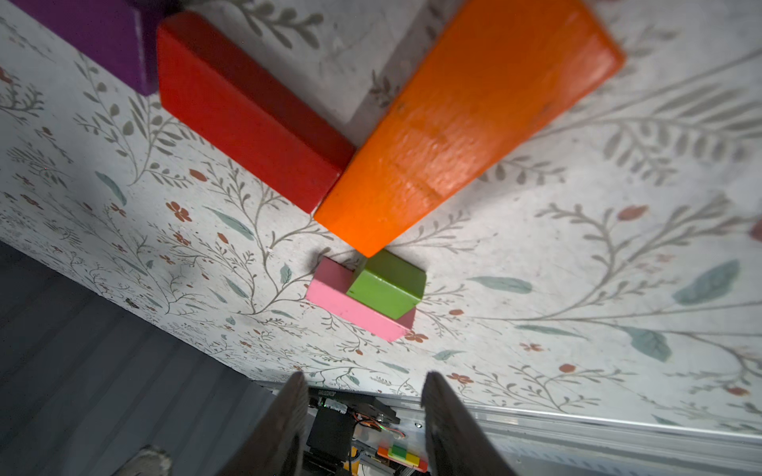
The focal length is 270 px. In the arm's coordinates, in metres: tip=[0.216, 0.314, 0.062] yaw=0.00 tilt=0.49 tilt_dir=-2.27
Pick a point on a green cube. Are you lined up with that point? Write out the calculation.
Green cube: pixel (387, 286)
Where the gripper would land: (402, 281)
Error right in the image: about -0.006 m
Error up in the image: about -0.003 m
Image right, in the arm's axes = (cos(yaw), sin(yaw)) = (cos(0.00), sin(0.00)) = (1.000, 0.000)
Image up, in the arm's axes = (-sin(yaw), cos(yaw)) = (0.000, 1.000)
Move = error right * image right + error up * image up = -0.006 * (1.000, 0.000) + (-0.003) * (0.000, 1.000) = (-0.006, -0.003) m
Target = tip + move = (0.216, 0.314) + (-0.006, -0.003) = (0.210, 0.311) m
Length of the move = sqrt((-0.006)^2 + (-0.003)^2) = 0.007 m
Lined up (within 0.02 m)? 0.007 < 0.02, so yes
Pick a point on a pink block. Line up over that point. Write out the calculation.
Pink block: pixel (331, 281)
Where the gripper would land: (402, 281)
Error right in the image: about -0.037 m
Error up in the image: about -0.019 m
Image right, in the arm's axes = (cos(yaw), sin(yaw)) = (cos(0.00), sin(0.00)) = (1.000, 0.000)
Image up, in the arm's axes = (-sin(yaw), cos(yaw)) = (0.000, 1.000)
Move = error right * image right + error up * image up = -0.037 * (1.000, 0.000) + (-0.019) * (0.000, 1.000) = (-0.037, -0.019) m
Target = tip + move = (0.216, 0.314) + (-0.037, -0.019) = (0.179, 0.295) m
Length of the move = sqrt((-0.037)^2 + (-0.019)^2) = 0.042 m
Lined up to begin with (within 0.02 m)? 0.042 >= 0.02, so no
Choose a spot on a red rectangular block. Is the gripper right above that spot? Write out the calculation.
Red rectangular block: pixel (220, 93)
Where the gripper would land: (402, 281)
Error right in the image: about -0.060 m
Error up in the image: about 0.072 m
Image right, in the arm's axes = (cos(yaw), sin(yaw)) = (cos(0.00), sin(0.00)) = (1.000, 0.000)
Image up, in the arm's axes = (-sin(yaw), cos(yaw)) = (0.000, 1.000)
Move = error right * image right + error up * image up = -0.060 * (1.000, 0.000) + 0.072 * (0.000, 1.000) = (-0.060, 0.072) m
Target = tip + move = (0.216, 0.314) + (-0.060, 0.072) = (0.156, 0.386) m
Length of the move = sqrt((-0.060)^2 + 0.072^2) = 0.094 m
Lined up (within 0.02 m)? 0.094 >= 0.02, so no
